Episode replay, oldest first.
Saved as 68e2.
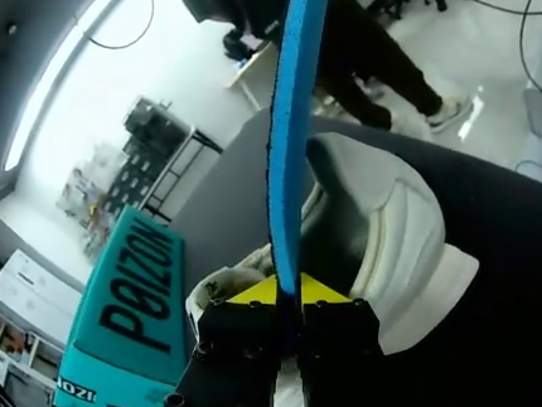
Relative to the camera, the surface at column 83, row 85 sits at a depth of 7.4 feet.
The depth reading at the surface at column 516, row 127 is 2.3 feet.
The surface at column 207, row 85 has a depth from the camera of 8.6 feet.
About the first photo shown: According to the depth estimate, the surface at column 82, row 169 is 8.7 feet from the camera.
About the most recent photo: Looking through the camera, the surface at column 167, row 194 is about 9.8 feet away.
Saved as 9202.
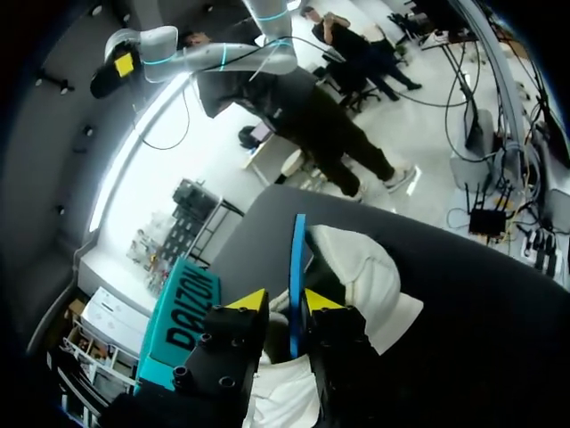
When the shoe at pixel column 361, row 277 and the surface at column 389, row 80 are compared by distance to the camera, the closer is the shoe at pixel column 361, row 277.
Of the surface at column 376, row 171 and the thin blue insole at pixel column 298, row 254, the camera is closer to the thin blue insole at pixel column 298, row 254.
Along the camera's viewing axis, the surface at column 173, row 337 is 0.8 feet out.
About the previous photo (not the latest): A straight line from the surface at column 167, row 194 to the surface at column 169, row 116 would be 3.2 feet long.
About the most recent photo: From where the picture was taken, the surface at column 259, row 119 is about 9.1 feet away.
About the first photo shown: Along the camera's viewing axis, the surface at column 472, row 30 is 3.8 feet out.
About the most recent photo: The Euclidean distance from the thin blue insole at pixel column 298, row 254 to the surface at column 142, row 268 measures 12.5 feet.
